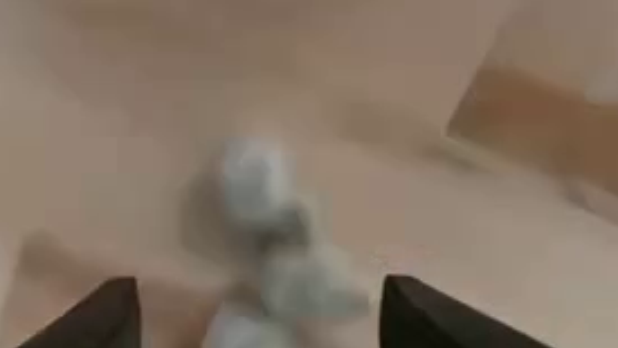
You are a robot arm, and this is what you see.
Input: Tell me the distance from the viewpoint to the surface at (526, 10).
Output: I'd estimate 10.7 cm.
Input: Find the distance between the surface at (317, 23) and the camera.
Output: 10.7 cm or so.
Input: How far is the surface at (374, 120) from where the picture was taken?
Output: Close to 11.4 cm.
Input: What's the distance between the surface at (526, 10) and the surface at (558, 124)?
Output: It comes to 1.8 cm.
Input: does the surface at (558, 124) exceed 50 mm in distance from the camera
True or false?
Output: true
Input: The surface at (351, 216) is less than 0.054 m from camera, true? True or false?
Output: false
